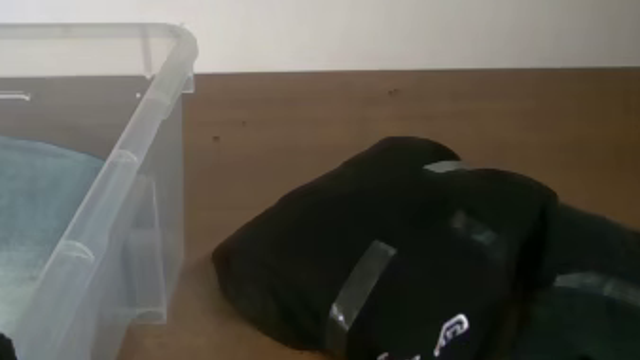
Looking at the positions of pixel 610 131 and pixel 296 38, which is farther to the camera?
pixel 296 38

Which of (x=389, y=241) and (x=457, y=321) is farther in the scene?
(x=389, y=241)

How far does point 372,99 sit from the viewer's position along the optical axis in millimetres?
573

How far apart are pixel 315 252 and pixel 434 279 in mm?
60

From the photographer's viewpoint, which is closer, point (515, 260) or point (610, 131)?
point (515, 260)

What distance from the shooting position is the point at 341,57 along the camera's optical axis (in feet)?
2.026

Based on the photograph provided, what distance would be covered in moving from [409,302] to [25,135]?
231 mm

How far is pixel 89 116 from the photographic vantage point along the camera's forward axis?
34.3 centimetres

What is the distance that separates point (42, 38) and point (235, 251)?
0.511ft

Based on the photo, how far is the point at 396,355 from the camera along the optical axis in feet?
0.902

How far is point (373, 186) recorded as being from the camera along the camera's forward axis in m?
0.358

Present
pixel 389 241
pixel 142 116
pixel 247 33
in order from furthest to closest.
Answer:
pixel 247 33, pixel 389 241, pixel 142 116

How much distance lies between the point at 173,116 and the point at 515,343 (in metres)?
0.187

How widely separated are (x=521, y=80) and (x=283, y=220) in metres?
0.372

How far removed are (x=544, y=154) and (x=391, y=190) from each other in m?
0.199

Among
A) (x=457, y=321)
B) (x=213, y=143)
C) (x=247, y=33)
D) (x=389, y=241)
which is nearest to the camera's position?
(x=457, y=321)

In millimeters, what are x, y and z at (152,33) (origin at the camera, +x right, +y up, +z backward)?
(-93, 82, -335)

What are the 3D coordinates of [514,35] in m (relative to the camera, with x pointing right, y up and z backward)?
(0.196, 0.147, -0.615)

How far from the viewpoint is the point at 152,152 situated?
247 millimetres

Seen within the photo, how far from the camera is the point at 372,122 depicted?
20.97 inches

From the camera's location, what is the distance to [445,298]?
0.952 ft

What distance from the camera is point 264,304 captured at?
315 millimetres

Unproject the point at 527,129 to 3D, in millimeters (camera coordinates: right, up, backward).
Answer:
(177, 43, -526)
